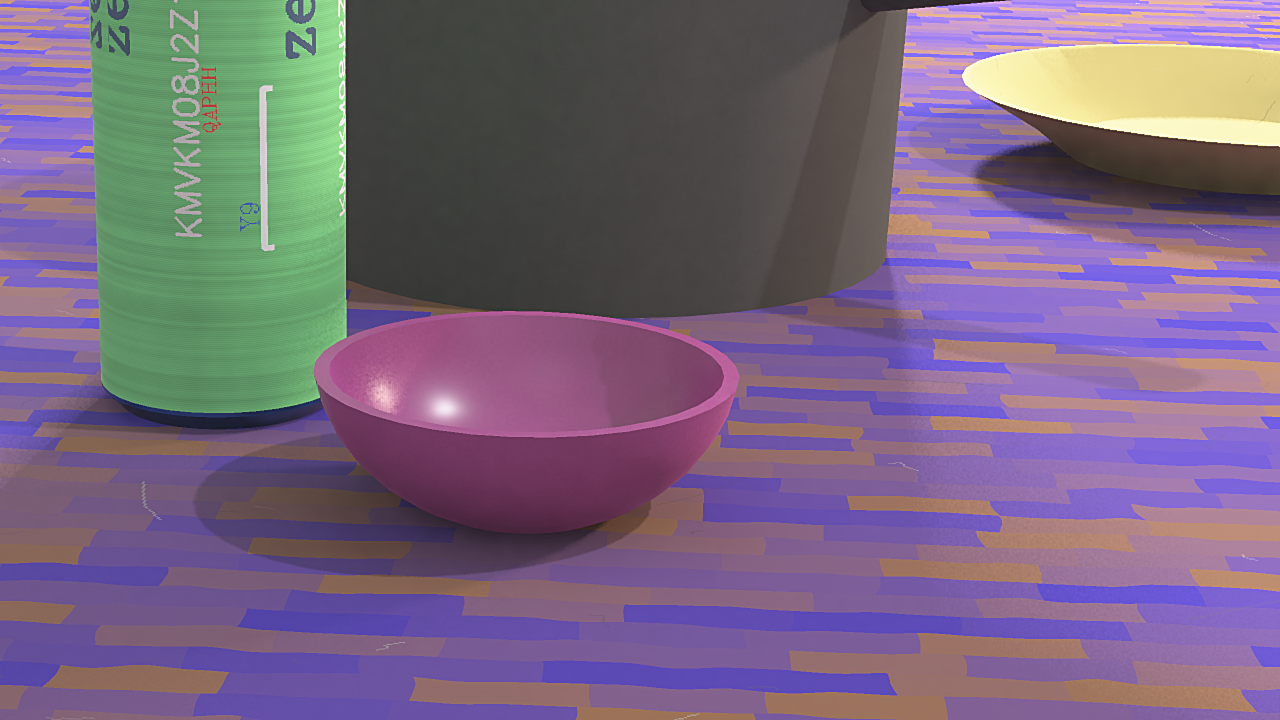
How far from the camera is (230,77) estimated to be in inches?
19.81

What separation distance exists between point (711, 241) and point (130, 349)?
159 mm

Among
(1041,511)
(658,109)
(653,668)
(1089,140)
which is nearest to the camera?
(653,668)

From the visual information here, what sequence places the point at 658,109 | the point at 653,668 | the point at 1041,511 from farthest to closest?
the point at 658,109 → the point at 1041,511 → the point at 653,668

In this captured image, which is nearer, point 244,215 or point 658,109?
point 244,215

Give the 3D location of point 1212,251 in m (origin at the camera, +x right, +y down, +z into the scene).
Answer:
(0.162, -0.031, 0.705)

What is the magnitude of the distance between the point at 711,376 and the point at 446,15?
0.152m

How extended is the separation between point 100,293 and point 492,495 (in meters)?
0.124

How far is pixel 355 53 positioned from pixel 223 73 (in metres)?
0.124

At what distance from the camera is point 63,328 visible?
59.7cm

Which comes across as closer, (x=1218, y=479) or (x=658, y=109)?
(x=1218, y=479)

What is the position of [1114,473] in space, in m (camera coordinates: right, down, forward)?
(0.099, 0.024, 0.520)

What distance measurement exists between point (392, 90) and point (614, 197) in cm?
6.2

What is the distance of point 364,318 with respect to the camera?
613mm

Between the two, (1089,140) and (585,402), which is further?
(1089,140)

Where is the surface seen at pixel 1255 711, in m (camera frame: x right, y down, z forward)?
(0.101, 0.058, 0.408)

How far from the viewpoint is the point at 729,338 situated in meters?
0.606

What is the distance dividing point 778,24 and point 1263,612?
0.721ft

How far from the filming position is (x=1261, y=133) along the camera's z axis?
85.0 cm

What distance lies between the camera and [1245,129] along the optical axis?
856 mm

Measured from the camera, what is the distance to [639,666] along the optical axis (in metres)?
0.418

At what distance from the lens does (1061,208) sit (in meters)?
0.751

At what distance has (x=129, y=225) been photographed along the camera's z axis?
516 millimetres
